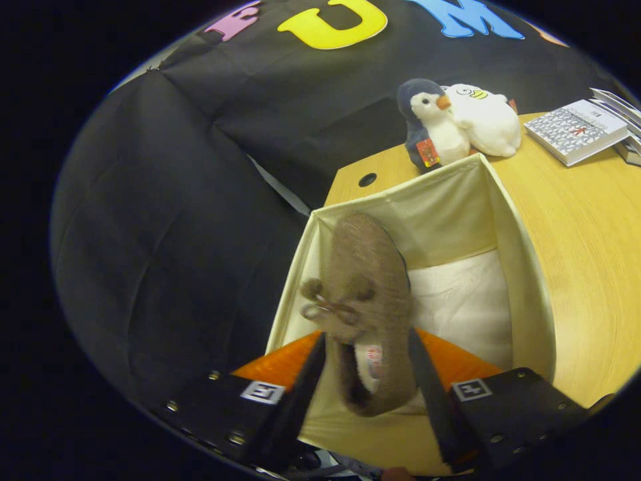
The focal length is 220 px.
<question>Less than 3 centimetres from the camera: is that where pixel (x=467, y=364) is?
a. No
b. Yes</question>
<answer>a</answer>
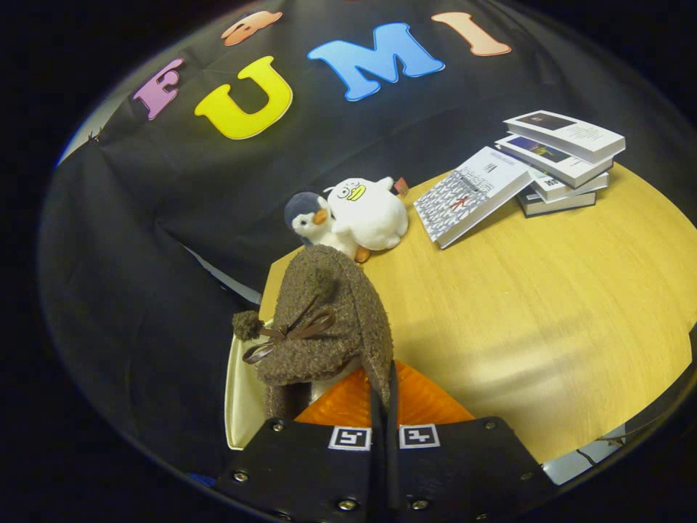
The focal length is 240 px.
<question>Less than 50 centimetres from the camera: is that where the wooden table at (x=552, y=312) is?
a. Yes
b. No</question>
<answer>a</answer>
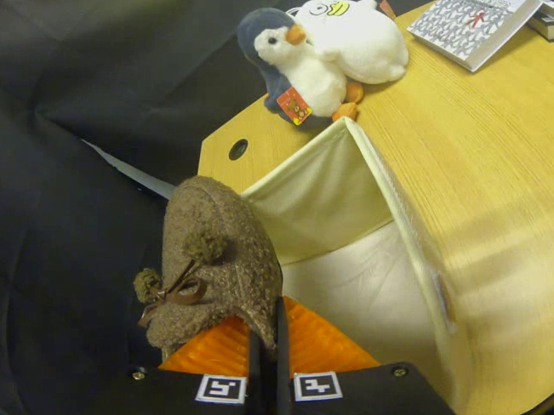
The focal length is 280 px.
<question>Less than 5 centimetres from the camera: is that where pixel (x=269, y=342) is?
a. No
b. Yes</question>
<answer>a</answer>
